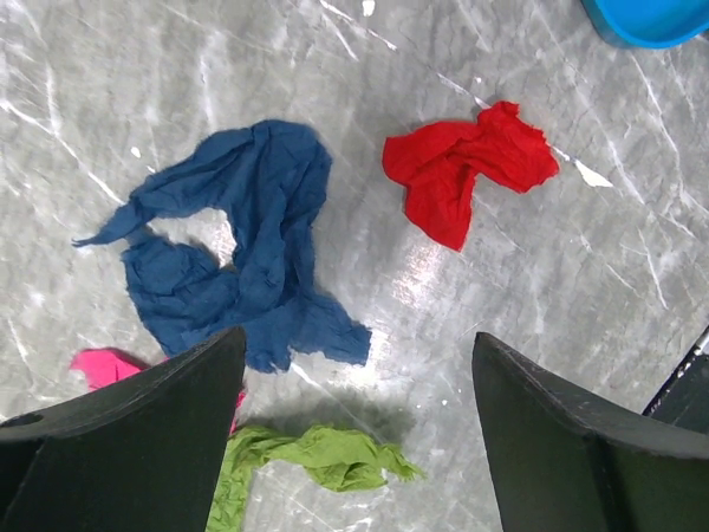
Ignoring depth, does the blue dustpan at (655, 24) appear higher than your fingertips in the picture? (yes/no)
Yes
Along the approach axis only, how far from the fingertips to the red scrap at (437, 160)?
10.7 centimetres
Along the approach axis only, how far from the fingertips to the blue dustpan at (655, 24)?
15.6 centimetres
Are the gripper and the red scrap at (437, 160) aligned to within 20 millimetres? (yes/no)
No
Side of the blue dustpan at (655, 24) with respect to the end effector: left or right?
Right
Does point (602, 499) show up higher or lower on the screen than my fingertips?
Lower
